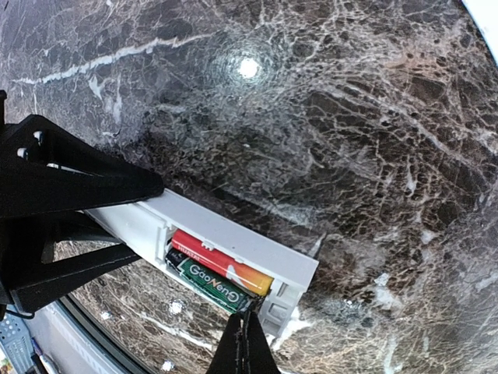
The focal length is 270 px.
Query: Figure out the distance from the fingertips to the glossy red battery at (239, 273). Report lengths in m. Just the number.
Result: 0.021
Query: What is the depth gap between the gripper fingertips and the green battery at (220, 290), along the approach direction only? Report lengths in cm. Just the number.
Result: 0.9
